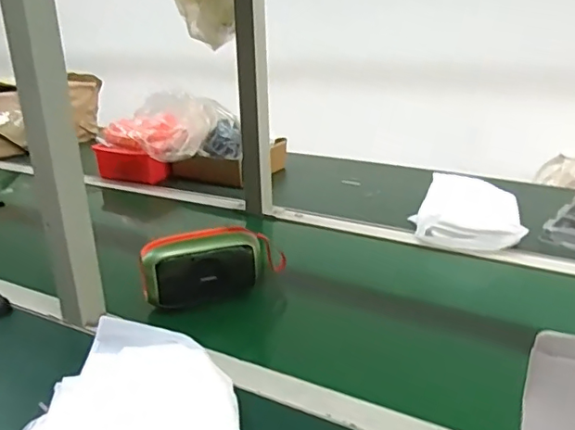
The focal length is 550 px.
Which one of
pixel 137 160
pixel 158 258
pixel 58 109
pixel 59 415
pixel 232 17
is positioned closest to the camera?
pixel 59 415

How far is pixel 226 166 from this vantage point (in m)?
1.372

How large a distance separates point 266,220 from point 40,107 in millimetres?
558

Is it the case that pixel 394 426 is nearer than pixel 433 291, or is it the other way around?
pixel 394 426

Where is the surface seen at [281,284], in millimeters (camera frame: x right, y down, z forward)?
(-9, 105, 825)

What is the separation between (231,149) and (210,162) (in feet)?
0.286

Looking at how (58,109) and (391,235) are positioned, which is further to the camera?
(391,235)

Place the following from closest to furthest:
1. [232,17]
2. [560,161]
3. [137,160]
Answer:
[232,17], [137,160], [560,161]

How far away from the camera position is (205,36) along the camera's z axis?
39.43 inches

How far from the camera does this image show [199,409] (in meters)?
0.540

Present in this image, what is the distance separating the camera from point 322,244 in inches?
42.43

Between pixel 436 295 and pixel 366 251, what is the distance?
0.489 ft

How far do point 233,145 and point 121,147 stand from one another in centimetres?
26.5

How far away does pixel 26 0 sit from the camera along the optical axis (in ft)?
1.874

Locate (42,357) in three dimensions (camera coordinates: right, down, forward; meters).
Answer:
(-0.295, 0.171, 0.664)

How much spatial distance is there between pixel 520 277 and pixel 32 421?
0.760 m

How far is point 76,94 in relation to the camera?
167.8 cm

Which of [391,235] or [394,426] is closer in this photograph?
[394,426]

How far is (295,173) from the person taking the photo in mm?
1401

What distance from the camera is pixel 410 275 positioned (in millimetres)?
1020

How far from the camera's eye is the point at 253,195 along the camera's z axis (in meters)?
1.093

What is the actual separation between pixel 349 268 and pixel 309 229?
0.109 metres

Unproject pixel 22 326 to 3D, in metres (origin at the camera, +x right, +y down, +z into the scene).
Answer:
(-0.352, 0.149, 0.734)
